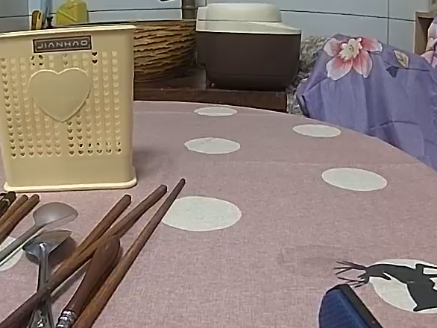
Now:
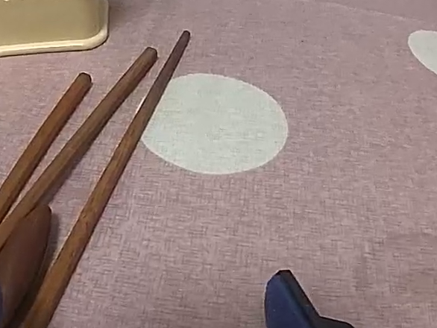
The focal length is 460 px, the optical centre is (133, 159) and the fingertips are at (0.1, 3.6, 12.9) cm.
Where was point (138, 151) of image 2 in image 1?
[160, 224]
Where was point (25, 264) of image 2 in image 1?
[109, 254]
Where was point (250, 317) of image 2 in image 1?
[222, 274]
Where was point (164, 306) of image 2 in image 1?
[179, 271]
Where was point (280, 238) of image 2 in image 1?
[236, 250]
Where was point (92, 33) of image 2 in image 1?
[128, 180]
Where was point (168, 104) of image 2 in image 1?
[175, 208]
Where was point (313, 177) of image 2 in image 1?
[254, 230]
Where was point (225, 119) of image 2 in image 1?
[205, 212]
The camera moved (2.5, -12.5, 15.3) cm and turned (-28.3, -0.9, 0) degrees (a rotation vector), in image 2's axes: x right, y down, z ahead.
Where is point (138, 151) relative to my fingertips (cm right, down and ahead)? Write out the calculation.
In image 1: (160, 224)
Lens distortion: small
Corrected for the turn = (160, 224) rotated by (28.3, 0.9, 0) degrees = (169, -11)
Shift in y = -11 - 151 = -162 px
Pixels from centre = -11 - 159 = -170 px
Depth = (focal length * move down - pixels from centre * move ahead) / shift = (460 * (-12.5) - (-170) * 15.3) / (-162) = (-5750 - (-2601)) / (-162) = -3149 / (-162) = 19.4 cm
Right of the camera = (x - centre x) * depth / focal length = (138 - 133) * 19.4 / 460 = 0.2 cm
Down from the camera = (y - centre y) * depth / focal length = (151 - 159) * 19.4 / 460 = -0.3 cm
From the fingertips = (right, down, depth) - fingertips = (0.2, -0.3, 19.4) - (0.1, 3.6, 12.9) = (0.1, -3.9, 6.5) cm
If I closed now, would that point be between the fingertips? no
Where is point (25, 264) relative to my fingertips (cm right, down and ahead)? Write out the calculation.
In image 1: (109, 254)
Lens distortion: small
Corrected for the turn = (109, 254) rotated by (28.3, 0.9, 0) degrees = (116, 22)
Shift in y = 22 - 264 = -242 px
Pixels from centre = 22 - 159 = -137 px
Depth = (focal length * move down - pixels from centre * move ahead) / shift = (460 * (-12.5) - (-137) * 15.3) / (-242) = (-5750 - (-2096.1)) / (-242) = -3653.9 / (-242) = 15.1 cm
Right of the camera: about -3.7 cm
Down from the camera: about 3.6 cm
From the fingertips = (right, down, depth) - fingertips = (-3.7, 3.6, 15.1) - (0.1, 3.6, 12.9) = (-3.8, 0.0, 2.2) cm
If I closed now, would that point be between the fingertips? no
